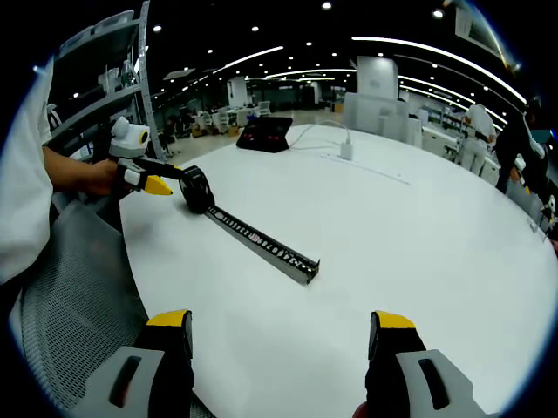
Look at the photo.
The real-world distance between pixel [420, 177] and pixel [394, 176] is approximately 10.2 cm.
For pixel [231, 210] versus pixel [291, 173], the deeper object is pixel [291, 173].
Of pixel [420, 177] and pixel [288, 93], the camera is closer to pixel [420, 177].
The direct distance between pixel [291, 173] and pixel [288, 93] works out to 588.0 cm.
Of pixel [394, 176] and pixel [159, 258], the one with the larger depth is pixel [394, 176].
